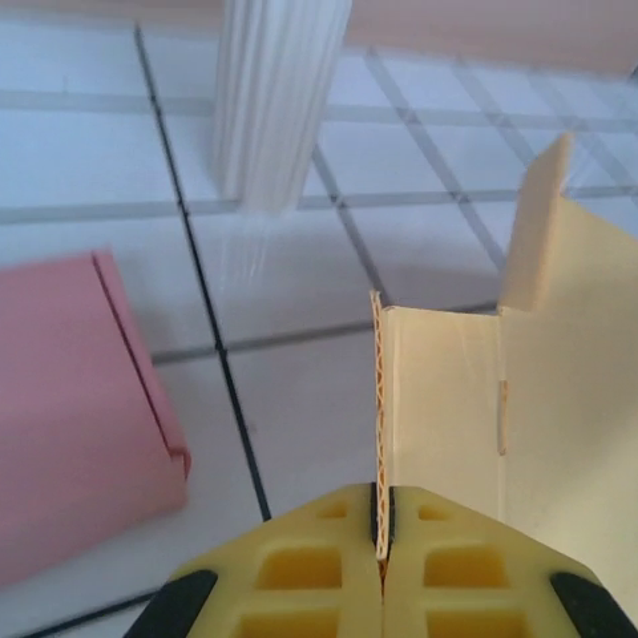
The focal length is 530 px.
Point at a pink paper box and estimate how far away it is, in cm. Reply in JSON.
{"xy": [69, 445], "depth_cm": 17.4}
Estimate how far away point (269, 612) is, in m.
0.058
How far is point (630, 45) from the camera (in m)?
0.658
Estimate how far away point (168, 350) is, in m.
0.252
